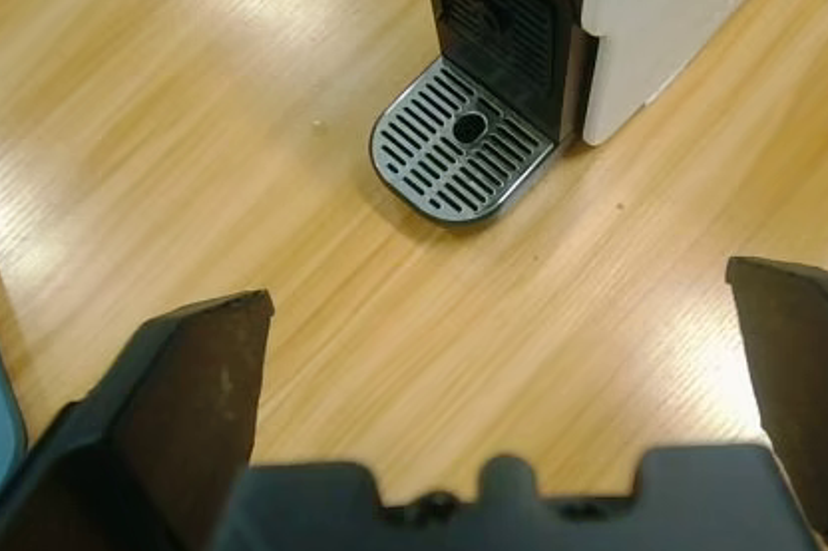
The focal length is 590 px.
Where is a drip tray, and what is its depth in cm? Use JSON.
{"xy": [450, 148], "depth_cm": 31.3}
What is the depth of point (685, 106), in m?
0.341
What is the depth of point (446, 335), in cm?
31.7
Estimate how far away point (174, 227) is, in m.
0.334
